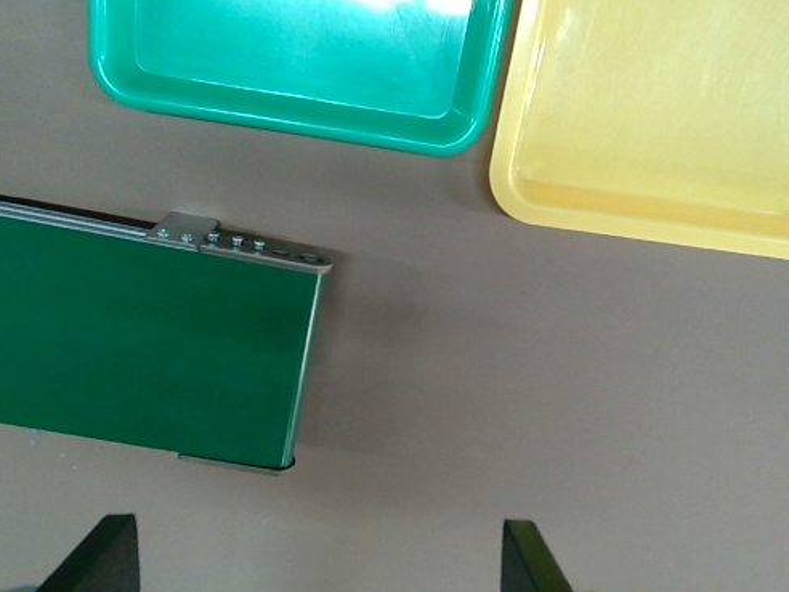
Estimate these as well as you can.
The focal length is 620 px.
Query: Where is the conveyor relative to the yellow tray at 682,81 in the image, left or right?
Result: Left
Query: Down or up in the image: which way moves the gripper away from the conveyor?
Result: Down
Query: What vertical direction in the picture is the yellow tray at 682,81 from the conveyor, up or down?
Result: Up
Query: Is the gripper's fingertip position past the yellow tray at 682,81 after moving 20 inches forward? (yes/no)
Result: Yes
